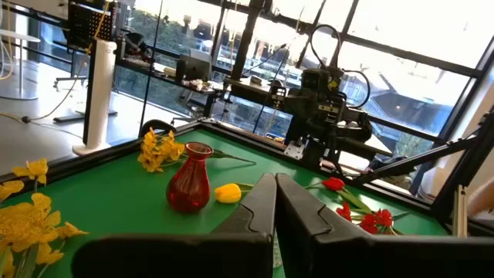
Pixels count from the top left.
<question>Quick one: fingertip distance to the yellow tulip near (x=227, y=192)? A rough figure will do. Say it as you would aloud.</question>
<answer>Three hundred twenty-nine millimetres.</answer>
